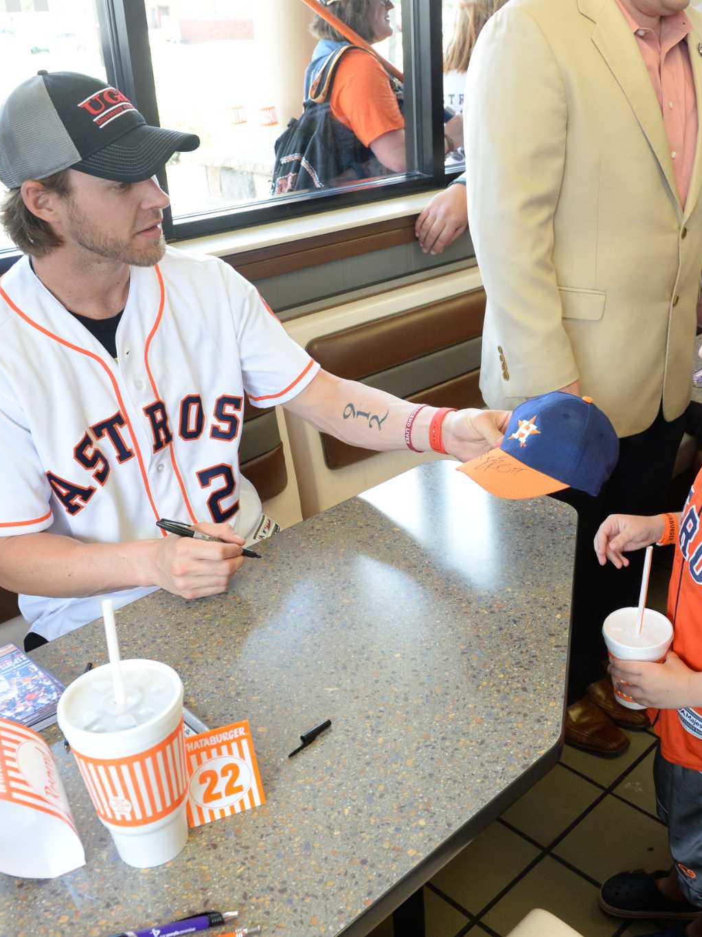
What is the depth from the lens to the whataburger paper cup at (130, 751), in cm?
90.0
